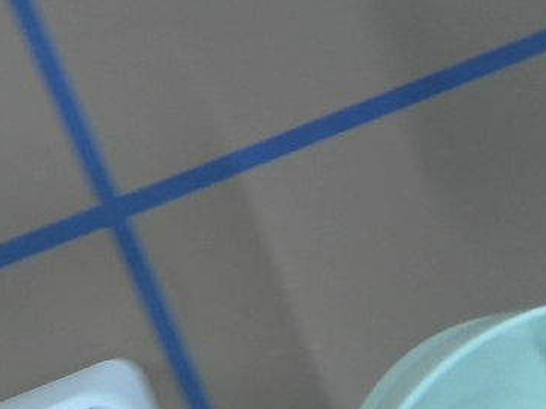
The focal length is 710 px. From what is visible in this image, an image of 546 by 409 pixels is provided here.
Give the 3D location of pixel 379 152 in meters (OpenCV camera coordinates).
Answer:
(0.050, -0.024, 0.328)

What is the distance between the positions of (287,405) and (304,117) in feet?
0.434

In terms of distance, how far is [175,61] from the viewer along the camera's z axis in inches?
12.48

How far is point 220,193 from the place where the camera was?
32.0 centimetres

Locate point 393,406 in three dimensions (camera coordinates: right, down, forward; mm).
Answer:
(29, 48, 168)

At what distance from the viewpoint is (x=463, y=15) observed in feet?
1.087

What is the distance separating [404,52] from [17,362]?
0.224m

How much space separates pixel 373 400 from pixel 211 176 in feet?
0.508

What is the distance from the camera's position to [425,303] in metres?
0.331

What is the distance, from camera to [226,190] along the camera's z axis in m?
0.320

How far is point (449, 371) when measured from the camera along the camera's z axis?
0.202m

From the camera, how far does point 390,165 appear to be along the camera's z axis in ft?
1.077

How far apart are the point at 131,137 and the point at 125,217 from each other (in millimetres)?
36

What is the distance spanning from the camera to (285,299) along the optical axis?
0.324 meters

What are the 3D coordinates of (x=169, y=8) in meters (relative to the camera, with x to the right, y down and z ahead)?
(-0.047, -0.088, 0.316)

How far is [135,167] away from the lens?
1.036 ft

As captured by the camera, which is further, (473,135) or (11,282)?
(473,135)

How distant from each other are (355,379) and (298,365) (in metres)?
0.028

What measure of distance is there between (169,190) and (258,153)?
44 mm

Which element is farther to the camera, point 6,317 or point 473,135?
point 473,135
